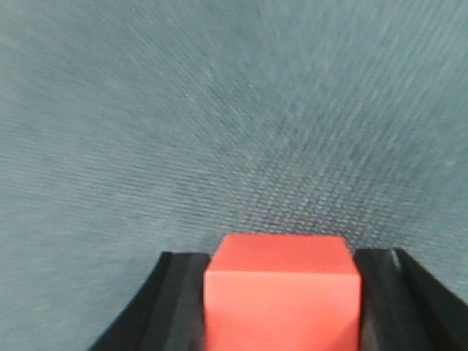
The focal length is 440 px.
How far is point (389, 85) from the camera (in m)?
0.127
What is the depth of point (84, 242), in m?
0.137
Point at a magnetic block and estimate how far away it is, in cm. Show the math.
Location: (283, 292)
Edge pixels: (205, 312), (359, 312)
Size in pixels = 359 - 205 = 154 px
True size: about 3.4 cm
Depth = focal length * true size / size in pixels = 440 * 3.4 / 154 = 9.7 cm
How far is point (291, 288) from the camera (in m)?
0.098
